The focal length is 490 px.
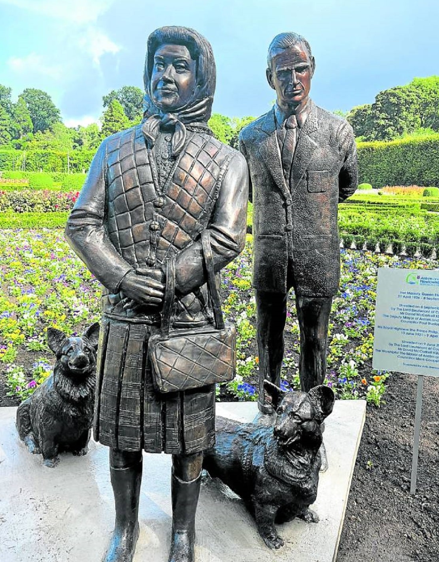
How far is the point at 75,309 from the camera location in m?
7.42

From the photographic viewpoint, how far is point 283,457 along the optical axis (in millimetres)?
2573

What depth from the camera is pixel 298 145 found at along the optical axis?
2921mm

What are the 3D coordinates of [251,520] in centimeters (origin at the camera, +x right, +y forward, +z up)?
(18, 283, -138)

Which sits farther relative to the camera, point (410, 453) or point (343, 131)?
point (410, 453)

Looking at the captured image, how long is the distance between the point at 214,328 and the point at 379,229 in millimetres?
12984

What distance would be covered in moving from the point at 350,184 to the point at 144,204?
162 cm

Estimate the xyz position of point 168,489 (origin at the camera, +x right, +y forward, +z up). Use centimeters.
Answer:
(-32, 306, -130)

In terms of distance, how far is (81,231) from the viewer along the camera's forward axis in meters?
2.11

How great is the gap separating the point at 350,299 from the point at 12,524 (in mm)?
6401

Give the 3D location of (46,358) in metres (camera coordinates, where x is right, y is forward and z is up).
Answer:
(-2.09, 5.93, -0.93)

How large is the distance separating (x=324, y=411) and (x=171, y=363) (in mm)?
950

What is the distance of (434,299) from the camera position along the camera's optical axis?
3383 millimetres

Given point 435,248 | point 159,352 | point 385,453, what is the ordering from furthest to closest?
point 435,248, point 385,453, point 159,352

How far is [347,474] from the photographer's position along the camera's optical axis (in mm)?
3295

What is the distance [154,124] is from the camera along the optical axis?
84.4 inches

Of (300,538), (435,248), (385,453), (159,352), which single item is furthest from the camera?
(435,248)

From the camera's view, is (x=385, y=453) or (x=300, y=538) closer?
(x=300, y=538)

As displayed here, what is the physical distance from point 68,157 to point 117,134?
50.0m

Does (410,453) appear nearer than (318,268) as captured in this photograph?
No

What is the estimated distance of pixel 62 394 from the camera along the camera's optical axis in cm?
316

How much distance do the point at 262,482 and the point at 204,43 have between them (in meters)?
2.17

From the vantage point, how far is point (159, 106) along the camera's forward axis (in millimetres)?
2114
